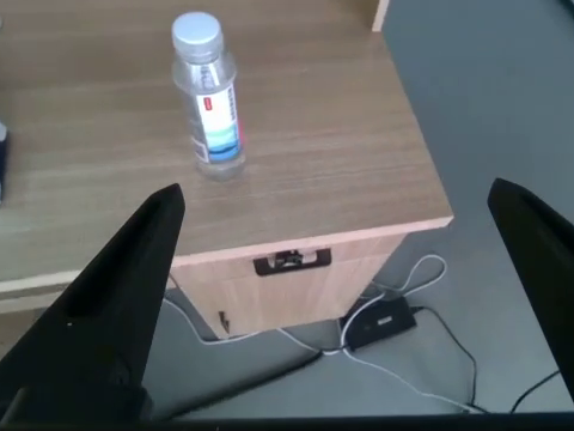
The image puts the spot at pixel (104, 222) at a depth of 17.0 inches.
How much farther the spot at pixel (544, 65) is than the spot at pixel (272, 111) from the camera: 45.2 inches.
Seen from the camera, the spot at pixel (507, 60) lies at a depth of 64.5 inches.
